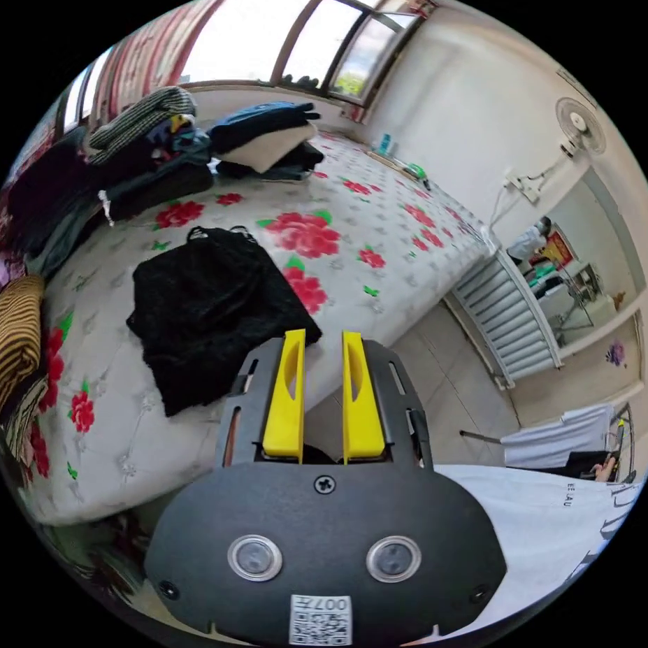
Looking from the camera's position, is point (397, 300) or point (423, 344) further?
point (423, 344)

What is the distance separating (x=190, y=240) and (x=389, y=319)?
56.1 cm

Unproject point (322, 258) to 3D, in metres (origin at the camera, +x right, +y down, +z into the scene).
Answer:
(-0.005, -0.199, 0.588)

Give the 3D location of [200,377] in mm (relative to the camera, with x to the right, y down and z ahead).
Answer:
(-208, 87, 288)

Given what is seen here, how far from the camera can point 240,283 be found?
14.86 inches

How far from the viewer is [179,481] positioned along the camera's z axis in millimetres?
239

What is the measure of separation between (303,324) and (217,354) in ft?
0.548

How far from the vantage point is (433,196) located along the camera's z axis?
1554 mm

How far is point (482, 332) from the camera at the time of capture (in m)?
1.892

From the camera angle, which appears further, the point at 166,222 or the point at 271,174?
the point at 271,174

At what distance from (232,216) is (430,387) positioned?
1.922 meters

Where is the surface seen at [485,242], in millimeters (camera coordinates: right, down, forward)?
(1591, -835, 1468)

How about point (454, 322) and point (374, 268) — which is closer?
point (374, 268)

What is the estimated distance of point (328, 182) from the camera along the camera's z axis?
91.0 cm

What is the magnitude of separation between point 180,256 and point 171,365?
0.802 feet

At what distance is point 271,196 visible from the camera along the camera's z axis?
705mm

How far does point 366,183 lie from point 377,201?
10.29 inches

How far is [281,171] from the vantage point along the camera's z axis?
764 millimetres

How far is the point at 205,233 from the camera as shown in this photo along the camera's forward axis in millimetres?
395

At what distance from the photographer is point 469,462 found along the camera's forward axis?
53.65 inches

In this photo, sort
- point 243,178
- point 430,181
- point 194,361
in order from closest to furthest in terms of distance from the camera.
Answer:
point 194,361 → point 243,178 → point 430,181

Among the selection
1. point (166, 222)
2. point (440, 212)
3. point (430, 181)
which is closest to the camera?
point (166, 222)

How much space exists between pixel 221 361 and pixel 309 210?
2.171ft
